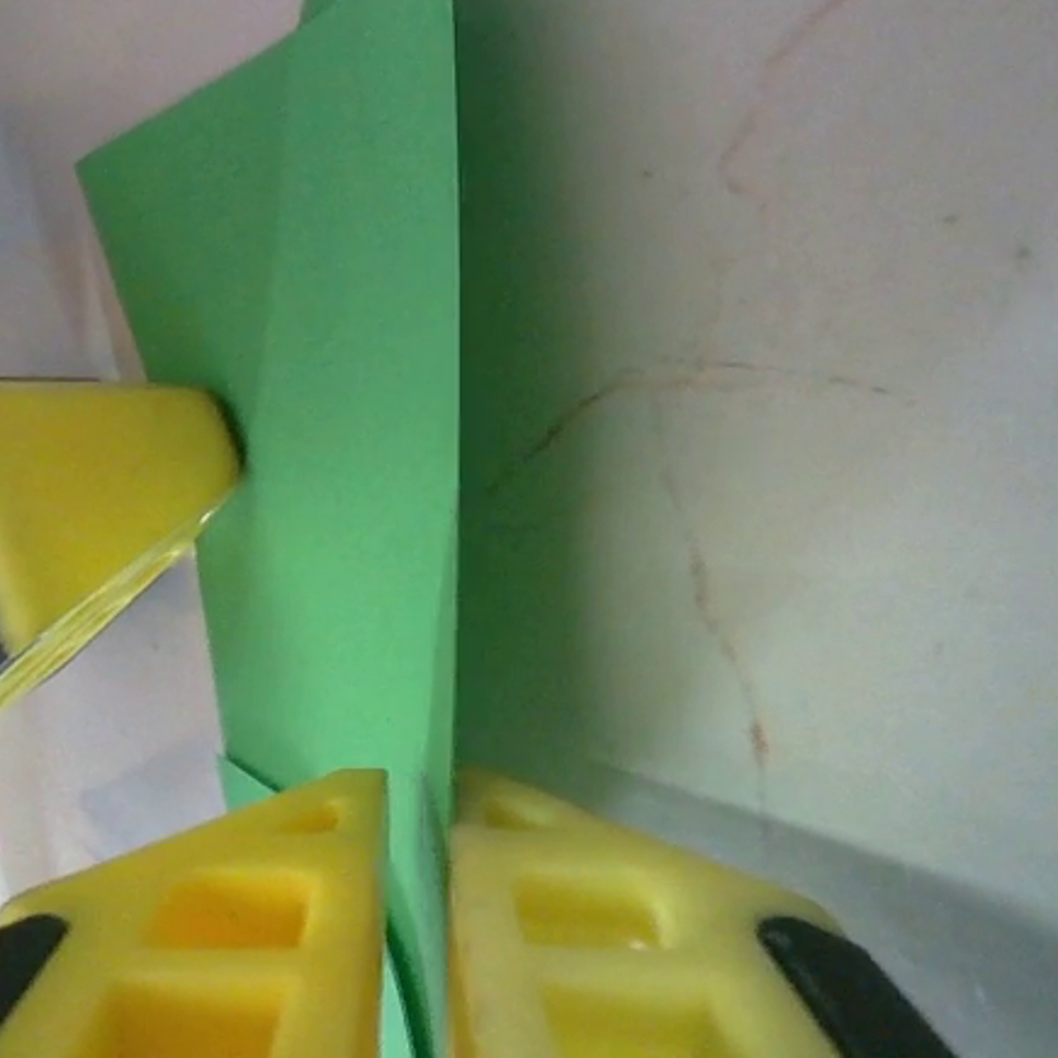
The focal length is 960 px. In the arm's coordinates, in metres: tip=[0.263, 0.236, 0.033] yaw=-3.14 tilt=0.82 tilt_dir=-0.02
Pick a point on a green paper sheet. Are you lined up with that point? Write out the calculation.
Green paper sheet: at (276, 217)
Spot straight below the gripper: (556, 716)
Offset right in the image ≈ -0.043 m
Offset up in the image ≈ 0.050 m
Image right, in the arm's axes = (cos(yaw), sin(yaw)) = (cos(-3.14), sin(-3.14)) = (-1.000, -0.002)
Image up, in the arm's axes = (-sin(yaw), cos(yaw)) = (0.002, -1.000)
Move = offset right × image right + offset up × image up = -0.043 × (-1.000, -0.002) + 0.050 × (0.002, -1.000) = (0.043, -0.050) m
New position = tip + move = (0.263, 0.236) + (0.043, -0.050) = (0.306, 0.186) m
Distance to move = √(0.043² + (-0.050)²) = 0.066 m
Lined up (within 0.02 m)? 0.066 ≥ 0.02, so no
